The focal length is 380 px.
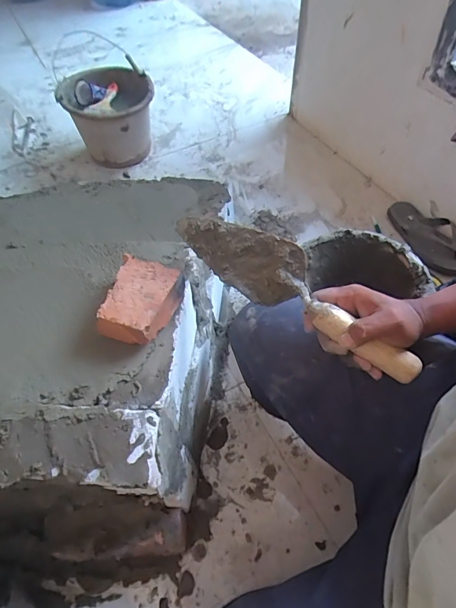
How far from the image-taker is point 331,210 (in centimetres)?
105.6

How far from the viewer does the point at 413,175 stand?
0.982 metres

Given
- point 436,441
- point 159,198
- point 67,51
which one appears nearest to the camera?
point 436,441

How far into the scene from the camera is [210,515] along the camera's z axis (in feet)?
2.078

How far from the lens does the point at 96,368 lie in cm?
44.2

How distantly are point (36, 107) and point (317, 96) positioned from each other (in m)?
0.976

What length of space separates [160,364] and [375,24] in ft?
3.609

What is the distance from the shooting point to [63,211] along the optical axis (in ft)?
2.806

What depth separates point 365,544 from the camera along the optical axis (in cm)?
41.9

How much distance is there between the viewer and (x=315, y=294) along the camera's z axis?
44.9 centimetres

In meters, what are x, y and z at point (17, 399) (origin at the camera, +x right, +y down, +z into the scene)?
(-0.233, 0.105, 0.423)

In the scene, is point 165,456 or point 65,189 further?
point 65,189

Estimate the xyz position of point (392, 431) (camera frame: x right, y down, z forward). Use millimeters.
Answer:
(183, 142, 427)

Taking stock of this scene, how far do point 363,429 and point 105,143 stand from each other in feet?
3.280

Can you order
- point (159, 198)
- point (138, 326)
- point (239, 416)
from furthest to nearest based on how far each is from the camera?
point (159, 198) > point (239, 416) > point (138, 326)

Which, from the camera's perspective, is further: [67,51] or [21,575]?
[67,51]

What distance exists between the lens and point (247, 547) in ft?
1.989

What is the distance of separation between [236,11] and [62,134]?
129.3 centimetres

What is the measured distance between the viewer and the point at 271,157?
1.199m

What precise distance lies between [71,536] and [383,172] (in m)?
1.071

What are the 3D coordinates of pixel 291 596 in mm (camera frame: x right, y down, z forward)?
(74, 340, 446)

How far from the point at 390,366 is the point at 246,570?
41.4cm
